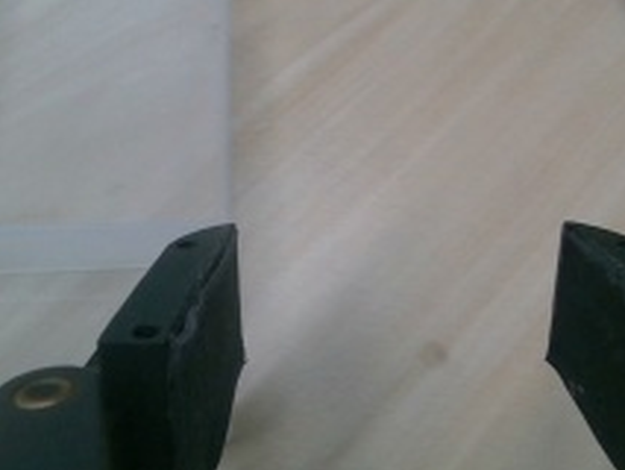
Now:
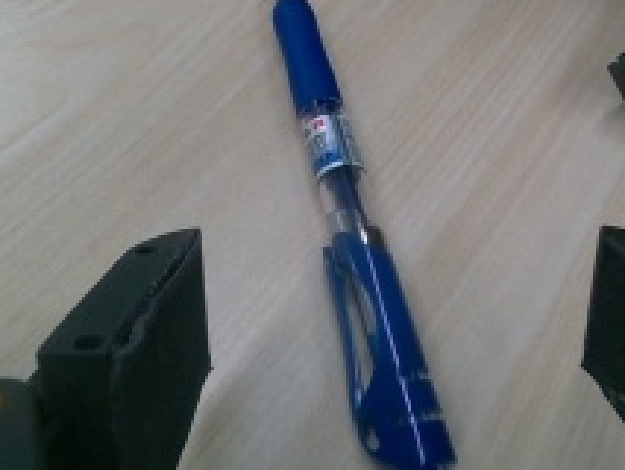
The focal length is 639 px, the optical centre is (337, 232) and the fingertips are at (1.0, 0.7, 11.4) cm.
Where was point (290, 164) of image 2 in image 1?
[566, 65]
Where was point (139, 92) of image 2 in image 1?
out of view
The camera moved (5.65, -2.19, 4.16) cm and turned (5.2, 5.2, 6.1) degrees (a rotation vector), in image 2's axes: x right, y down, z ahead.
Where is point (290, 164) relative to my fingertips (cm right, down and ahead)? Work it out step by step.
Match in image 1: (566, 65)
Lens distortion: small
Without the rotation = (566, 65) rotated by (-5.2, -5.2, -6.1) degrees = (484, 110)
Shift in x = 484 - 290 = 194 px
Pixels from centre = 484 - 337 = 147 px
Depth = (focal length × move right - pixels from centre × move ahead) / shift = (639 × 5.65 - 147 × 4.16) / 194 = (3610.35 - 611.52) / 194 = 2998.83 / 194 = 15.5 cm
Right of the camera = (x - centre x) × depth / focal length = (290 - 337) × 15.5 / 639 = -1.1 cm
Down from the camera = (y - centre y) × depth / focal length = (164 - 232) × 15.5 / 639 = -1.6 cm
From the fingertips = (right, down, depth) - fingertips = (-1.1, -1.6, 15.5) - (1.0, 0.7, 11.4) = (-2.1, -2.3, 4.1) cm
Between the fingers? no
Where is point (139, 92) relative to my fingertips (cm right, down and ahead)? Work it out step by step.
Match in image 1: out of view, so can't triangulate
Estimated depth ≈ 16.1 cm
Right of the camera = (x - centre x) × depth / focal length = (139 - 337) × 16.1 / 639 = -5.0 cm
Down from the camera = (y - centre y) × depth / focal length = (92 - 232) × 16.1 / 639 = -3.5 cm
From the fingertips = (right, down, depth) - fingertips = (-5.0, -3.5, 16.1) - (1.0, 0.7, 11.4) = (-6.0, -4.2, 4.7) cm
Between the fingers? no
